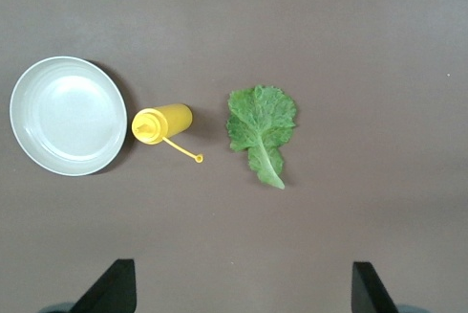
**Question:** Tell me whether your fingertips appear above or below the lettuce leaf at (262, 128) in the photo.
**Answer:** below

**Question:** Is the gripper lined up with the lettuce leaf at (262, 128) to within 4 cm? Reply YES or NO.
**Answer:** YES

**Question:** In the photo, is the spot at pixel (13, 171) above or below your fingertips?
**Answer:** above

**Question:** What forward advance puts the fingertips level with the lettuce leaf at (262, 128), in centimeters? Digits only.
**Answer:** 43.9

